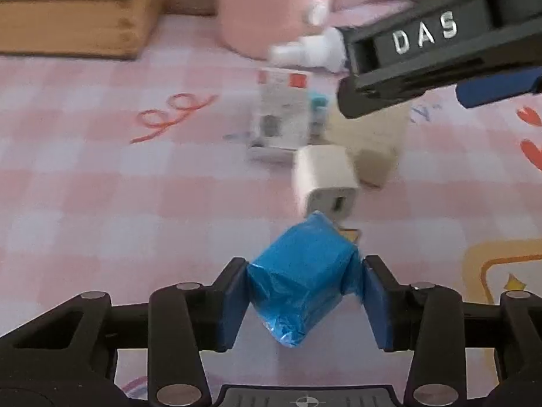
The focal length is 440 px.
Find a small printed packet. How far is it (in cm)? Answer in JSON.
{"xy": [278, 120], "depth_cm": 23.7}
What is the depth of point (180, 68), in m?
0.290
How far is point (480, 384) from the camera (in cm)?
16.3
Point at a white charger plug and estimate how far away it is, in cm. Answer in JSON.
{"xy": [328, 182], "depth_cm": 20.4}
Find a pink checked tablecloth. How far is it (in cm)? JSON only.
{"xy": [44, 179], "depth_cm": 20.6}
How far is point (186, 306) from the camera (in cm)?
8.8
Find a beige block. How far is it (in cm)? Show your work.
Position in the image: (378, 138)
Edges: (325, 132), (401, 148)
Size in the image = √((401 − 325)² + (148 − 132)²) = 78 px
Actual size ≈ 4.1 cm
Depth = focal length × actual size / size in the image = 440 × 4.1 / 78 = 23.1 cm
